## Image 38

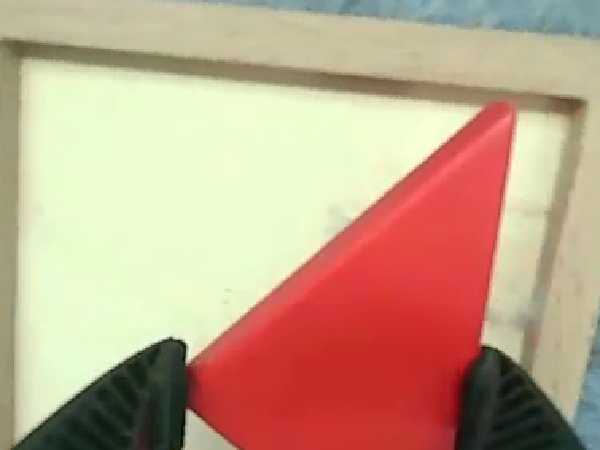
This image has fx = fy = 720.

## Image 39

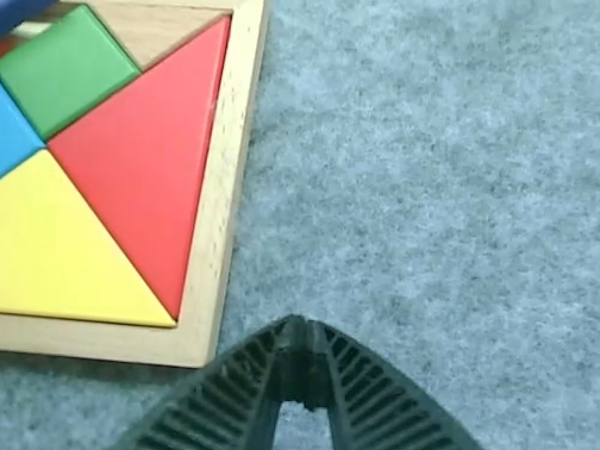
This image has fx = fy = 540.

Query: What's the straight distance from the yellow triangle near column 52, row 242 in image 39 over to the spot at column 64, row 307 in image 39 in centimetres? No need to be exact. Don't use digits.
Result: Two centimetres
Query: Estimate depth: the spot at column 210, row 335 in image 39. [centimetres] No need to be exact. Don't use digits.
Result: Fourteen centimetres
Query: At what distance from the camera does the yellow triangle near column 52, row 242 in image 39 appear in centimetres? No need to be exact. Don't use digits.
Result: Fifteen centimetres
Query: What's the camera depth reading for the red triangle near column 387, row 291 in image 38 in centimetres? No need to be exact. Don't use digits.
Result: Eleven centimetres
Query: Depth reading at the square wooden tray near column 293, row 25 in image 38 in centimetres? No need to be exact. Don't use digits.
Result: Twelve centimetres
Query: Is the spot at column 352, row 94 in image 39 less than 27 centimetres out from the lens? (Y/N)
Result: Y
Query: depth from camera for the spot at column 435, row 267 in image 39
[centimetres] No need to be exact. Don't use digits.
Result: Fifteen centimetres
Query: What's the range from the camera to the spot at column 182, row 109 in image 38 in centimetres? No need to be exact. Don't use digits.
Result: Thirteen centimetres
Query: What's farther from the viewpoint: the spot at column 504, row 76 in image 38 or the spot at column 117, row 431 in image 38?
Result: The spot at column 504, row 76 in image 38
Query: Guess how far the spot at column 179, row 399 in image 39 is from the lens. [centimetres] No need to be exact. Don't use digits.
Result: Ten centimetres
